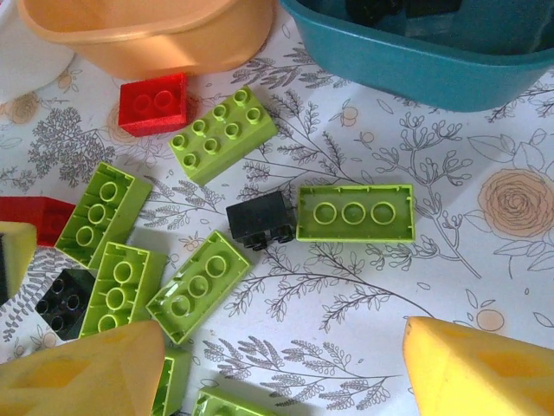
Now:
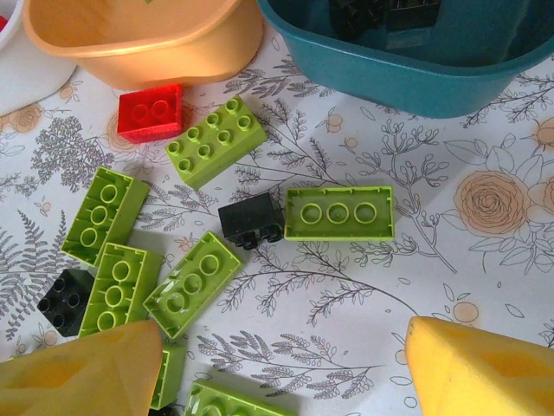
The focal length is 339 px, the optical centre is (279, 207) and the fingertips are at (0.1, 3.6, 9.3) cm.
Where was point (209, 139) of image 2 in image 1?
[215, 132]
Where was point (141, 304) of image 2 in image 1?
[144, 307]
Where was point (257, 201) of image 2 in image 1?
[267, 200]
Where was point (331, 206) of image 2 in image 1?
[346, 206]
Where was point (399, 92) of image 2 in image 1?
[419, 82]
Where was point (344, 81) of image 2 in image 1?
[359, 71]
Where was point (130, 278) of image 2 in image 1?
[132, 280]
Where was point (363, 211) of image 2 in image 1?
[381, 210]
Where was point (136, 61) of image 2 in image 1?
[138, 47]
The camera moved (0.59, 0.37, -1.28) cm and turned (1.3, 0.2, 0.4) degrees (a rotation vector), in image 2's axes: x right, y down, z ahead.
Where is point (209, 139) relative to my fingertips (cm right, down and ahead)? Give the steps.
In image 1: (215, 132)
Lens distortion: small
Without the rotation = (215, 132) rotated by (-1.3, -0.2, -0.4) degrees = (214, 140)
Disparity in x = 214 - 209 = 5 px, too small to triangulate
Estimated depth ≈ 22.5 cm
Right of the camera = (x - centre x) * depth / focal length = (209 - 279) * 22.5 / 339 = -4.6 cm
Down from the camera = (y - centre y) * depth / focal length = (139 - 207) * 22.5 / 339 = -4.5 cm
From the fingertips = (right, down, depth) - fingertips = (-4.6, -4.5, 22.5) - (0.1, 3.6, 9.3) = (-4.7, -8.1, 13.2) cm
Between the fingers? no
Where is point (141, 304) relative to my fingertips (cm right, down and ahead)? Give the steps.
In image 1: (144, 307)
Lens distortion: small
Without the rotation = (144, 307) rotated by (-1.3, -0.2, -0.4) degrees = (142, 317)
Disparity in y = 317 - 304 = 13 px
Pixels from centre = 317 - 207 = 110 px
Depth = (focal length * move down - pixels from centre * move ahead) / disparity = (339 * 0.37 - 110 * (-1.28)) / 13 = (125.43 - (-140.8)) / 13 = 266.23 / 13 = 20.5 cm
Right of the camera = (x - centre x) * depth / focal length = (141 - 279) * 20.5 / 339 = -8.3 cm
Down from the camera = (y - centre y) * depth / focal length = (304 - 207) * 20.5 / 339 = 5.9 cm
From the fingertips = (right, down, depth) - fingertips = (-8.3, 5.9, 20.5) - (0.1, 3.6, 9.3) = (-8.4, 2.3, 11.2) cm
Between the fingers? no
